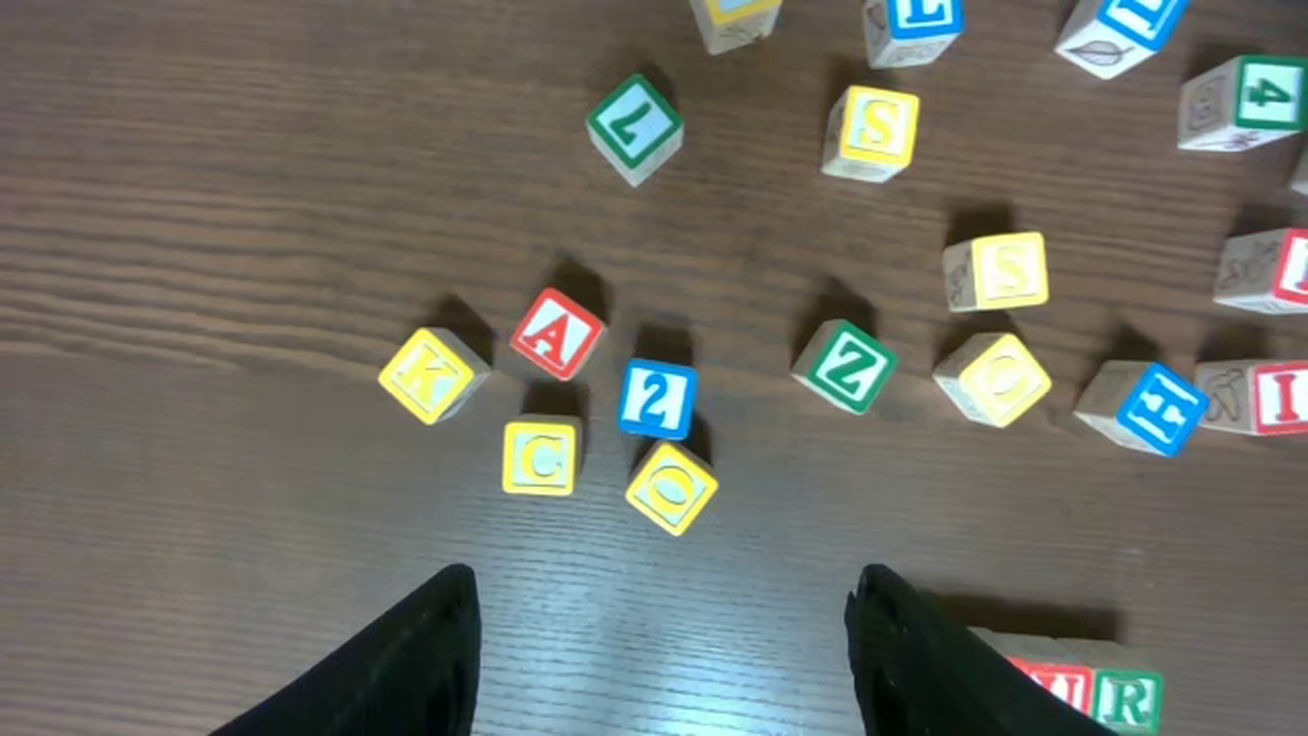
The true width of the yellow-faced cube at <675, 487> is 3.1 cm.
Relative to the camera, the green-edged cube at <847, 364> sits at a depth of 27.7 cm.
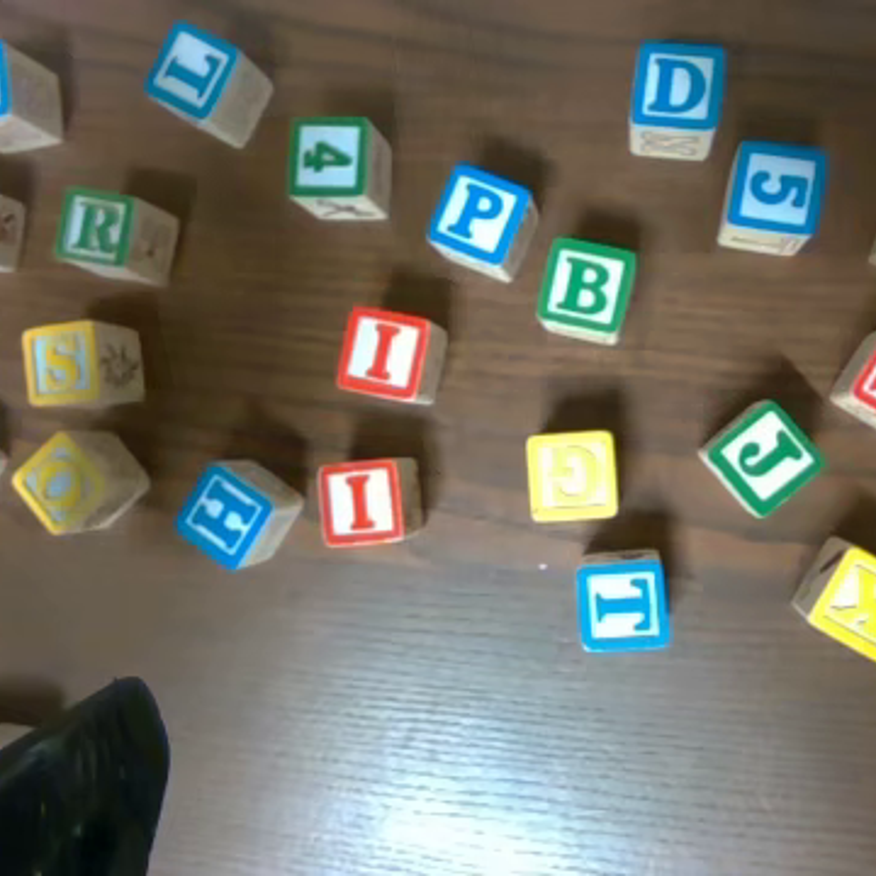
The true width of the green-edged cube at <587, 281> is 3.1 cm.
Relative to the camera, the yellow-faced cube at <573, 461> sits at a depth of 27.7 cm.
